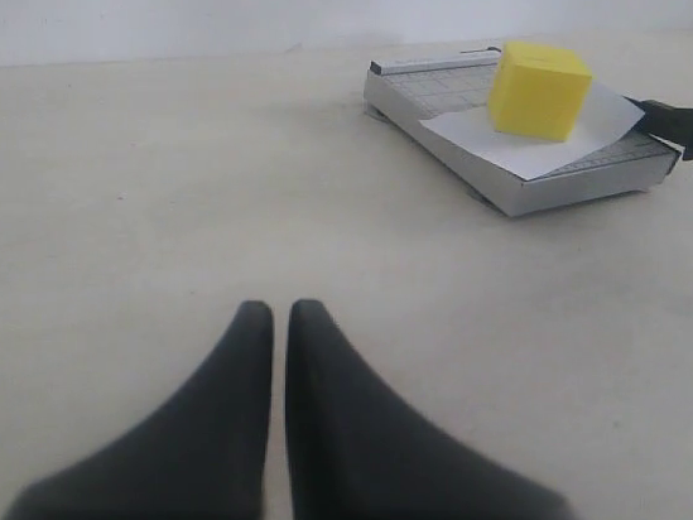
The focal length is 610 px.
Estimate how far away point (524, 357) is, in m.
0.36
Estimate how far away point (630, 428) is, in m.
0.33
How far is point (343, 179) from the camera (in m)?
0.51
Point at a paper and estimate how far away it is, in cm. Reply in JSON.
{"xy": [607, 116], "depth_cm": 56.0}
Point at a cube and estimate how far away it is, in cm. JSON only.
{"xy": [543, 82], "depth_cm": 49.9}
